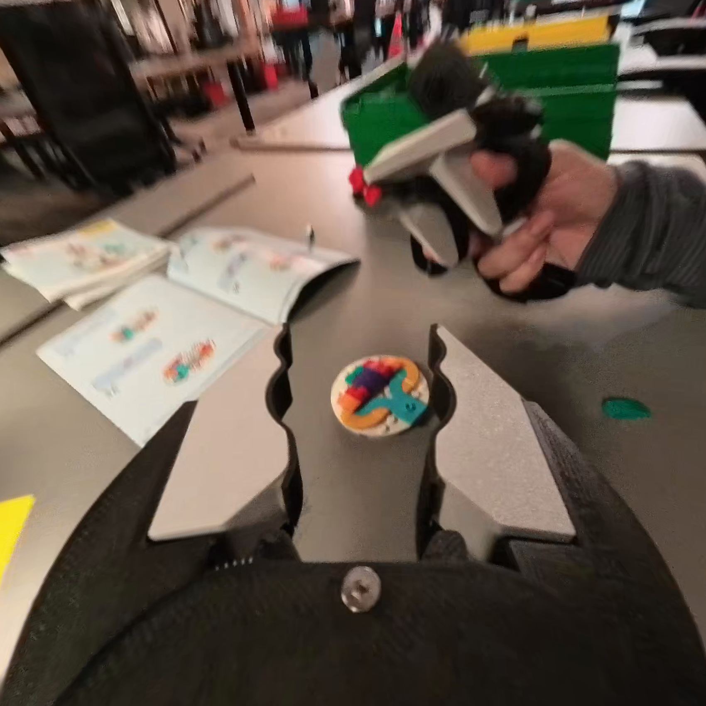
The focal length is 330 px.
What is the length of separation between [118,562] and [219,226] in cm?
44.6

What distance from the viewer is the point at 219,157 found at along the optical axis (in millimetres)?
657

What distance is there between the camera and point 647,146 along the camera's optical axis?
0.430 m

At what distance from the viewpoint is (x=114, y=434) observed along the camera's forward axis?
22.7cm

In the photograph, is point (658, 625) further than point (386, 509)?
No

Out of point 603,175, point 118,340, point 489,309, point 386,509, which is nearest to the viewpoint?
point 386,509

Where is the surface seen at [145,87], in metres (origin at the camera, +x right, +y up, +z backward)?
(-1.217, 1.564, -2.065)

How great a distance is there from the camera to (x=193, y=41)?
2597 millimetres

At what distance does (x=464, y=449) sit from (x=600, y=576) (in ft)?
0.102

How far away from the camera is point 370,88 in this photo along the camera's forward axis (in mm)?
442

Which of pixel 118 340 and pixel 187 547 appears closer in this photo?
pixel 187 547

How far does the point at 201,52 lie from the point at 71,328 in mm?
3338

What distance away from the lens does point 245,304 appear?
11.84 inches

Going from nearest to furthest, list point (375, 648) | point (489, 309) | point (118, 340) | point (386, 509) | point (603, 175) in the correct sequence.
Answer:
point (375, 648), point (386, 509), point (603, 175), point (489, 309), point (118, 340)

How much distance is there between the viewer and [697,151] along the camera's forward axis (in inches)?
16.00

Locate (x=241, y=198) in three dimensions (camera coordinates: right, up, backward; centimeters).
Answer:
(-16.0, 22.3, -49.6)

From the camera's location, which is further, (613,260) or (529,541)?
(613,260)

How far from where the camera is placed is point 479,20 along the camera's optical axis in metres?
3.046

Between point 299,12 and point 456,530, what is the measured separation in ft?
16.007

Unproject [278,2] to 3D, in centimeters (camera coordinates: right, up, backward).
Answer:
(-102.6, 486.8, -482.2)

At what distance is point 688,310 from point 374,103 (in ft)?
1.179

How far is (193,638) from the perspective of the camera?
0.147ft

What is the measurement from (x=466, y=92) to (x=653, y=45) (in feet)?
3.980
